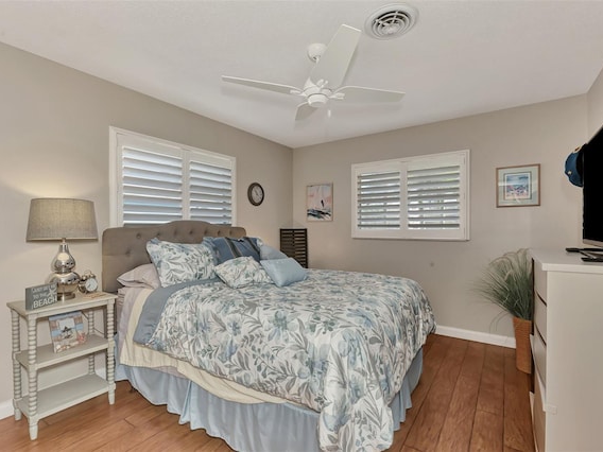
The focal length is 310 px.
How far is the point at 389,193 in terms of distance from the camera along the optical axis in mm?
3949

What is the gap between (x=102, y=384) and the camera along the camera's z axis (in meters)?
2.22

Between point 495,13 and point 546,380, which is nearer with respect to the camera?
point 546,380

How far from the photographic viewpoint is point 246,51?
215cm

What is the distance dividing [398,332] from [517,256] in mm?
2135

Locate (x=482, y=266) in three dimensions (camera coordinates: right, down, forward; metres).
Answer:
(1.98, 0.45, 3.36)

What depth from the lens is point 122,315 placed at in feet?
7.86

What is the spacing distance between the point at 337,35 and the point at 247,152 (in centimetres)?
270

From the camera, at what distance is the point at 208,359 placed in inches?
71.9

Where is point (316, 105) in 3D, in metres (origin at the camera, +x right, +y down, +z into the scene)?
(0.10, -0.79, 2.02)

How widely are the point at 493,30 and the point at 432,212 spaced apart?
206 centimetres

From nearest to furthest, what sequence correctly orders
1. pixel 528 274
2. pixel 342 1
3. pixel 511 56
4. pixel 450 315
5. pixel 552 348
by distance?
1. pixel 552 348
2. pixel 342 1
3. pixel 511 56
4. pixel 528 274
5. pixel 450 315

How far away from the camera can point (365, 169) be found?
413 cm

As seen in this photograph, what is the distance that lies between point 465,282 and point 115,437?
3428mm

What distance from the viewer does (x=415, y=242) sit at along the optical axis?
3.77 m

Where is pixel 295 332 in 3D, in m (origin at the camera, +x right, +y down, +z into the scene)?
(-0.03, 0.54, 1.56)

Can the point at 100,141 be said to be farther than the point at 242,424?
Yes

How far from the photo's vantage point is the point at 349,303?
1.85m

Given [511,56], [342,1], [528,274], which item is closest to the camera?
[342,1]

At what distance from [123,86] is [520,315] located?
4085mm

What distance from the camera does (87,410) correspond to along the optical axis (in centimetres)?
217

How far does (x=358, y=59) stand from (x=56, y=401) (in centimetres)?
309

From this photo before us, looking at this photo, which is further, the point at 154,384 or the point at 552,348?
the point at 154,384
